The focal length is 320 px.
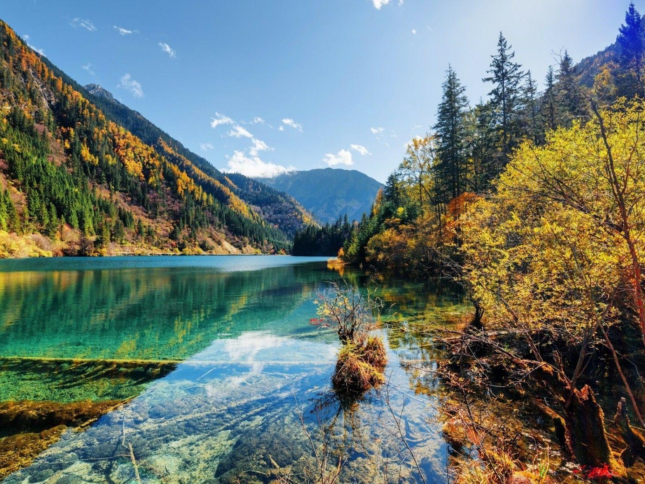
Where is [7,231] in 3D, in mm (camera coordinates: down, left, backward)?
(-2215, 68595, -74213)

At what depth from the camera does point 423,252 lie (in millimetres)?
33305

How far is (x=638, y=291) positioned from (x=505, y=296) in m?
7.91

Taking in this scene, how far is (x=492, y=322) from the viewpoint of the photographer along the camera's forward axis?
10907 mm

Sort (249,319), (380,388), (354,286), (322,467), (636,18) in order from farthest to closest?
(636,18) > (354,286) > (249,319) > (380,388) > (322,467)

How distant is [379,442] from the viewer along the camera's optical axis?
22.6 ft

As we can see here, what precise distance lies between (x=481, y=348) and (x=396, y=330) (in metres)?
4.68

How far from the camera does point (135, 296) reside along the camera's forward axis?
27.9 m

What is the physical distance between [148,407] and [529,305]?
1078 cm

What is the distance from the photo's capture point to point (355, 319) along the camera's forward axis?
11.0m

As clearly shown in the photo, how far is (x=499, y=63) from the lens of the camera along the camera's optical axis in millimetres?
29135

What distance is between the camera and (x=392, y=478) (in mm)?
5849

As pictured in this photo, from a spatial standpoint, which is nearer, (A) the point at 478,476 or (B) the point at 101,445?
(A) the point at 478,476

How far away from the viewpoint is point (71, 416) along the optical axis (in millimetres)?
8491

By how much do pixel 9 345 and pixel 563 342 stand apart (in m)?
21.7

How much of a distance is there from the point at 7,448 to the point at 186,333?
9.80 m

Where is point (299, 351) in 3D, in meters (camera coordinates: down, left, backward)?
(4.58, 0.89, -13.41)

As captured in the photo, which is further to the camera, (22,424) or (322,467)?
(22,424)

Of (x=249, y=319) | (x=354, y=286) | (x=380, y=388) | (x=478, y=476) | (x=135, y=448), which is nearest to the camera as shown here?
(x=478, y=476)

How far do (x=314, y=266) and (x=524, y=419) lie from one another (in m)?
58.2

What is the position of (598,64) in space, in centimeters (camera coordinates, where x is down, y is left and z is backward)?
(-3759, -5888, -6375)

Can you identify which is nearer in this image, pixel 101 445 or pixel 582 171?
pixel 101 445

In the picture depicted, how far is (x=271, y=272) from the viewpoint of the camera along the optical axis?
52680 millimetres
